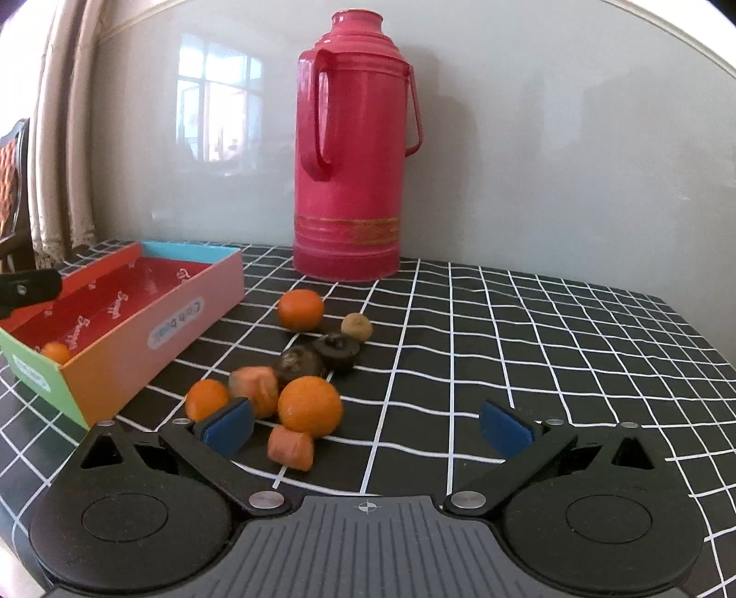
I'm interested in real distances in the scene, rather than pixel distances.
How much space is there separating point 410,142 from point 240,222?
33.1cm

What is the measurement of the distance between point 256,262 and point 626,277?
2.034ft

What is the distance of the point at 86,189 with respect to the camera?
1.838 feet

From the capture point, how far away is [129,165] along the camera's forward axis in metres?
0.58

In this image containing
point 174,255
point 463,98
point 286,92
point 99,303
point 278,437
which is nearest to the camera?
point 278,437

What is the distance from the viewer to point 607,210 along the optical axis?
446 millimetres

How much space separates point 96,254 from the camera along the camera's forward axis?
0.52m

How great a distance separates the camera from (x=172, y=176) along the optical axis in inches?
22.51

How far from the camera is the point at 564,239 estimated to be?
48.4cm

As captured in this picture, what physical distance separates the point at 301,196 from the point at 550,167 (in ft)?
1.25

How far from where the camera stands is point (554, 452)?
0.225ft

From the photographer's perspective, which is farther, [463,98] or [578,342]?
[463,98]

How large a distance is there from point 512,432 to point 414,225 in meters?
0.47

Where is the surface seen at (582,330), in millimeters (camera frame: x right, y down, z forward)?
(253, 15, 346)

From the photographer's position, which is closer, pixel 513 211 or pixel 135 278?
pixel 135 278

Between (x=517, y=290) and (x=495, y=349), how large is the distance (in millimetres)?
172

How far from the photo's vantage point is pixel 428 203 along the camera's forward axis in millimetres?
511

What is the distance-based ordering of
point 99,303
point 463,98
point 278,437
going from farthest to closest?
point 463,98, point 99,303, point 278,437

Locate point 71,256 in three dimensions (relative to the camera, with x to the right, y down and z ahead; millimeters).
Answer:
(-684, -142, 575)

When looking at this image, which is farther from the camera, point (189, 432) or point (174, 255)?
point (174, 255)

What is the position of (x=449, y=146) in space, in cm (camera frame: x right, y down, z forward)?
(12.8, -25.8, 46.7)

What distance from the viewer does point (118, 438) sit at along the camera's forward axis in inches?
2.69

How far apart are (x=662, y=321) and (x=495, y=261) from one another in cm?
29.6
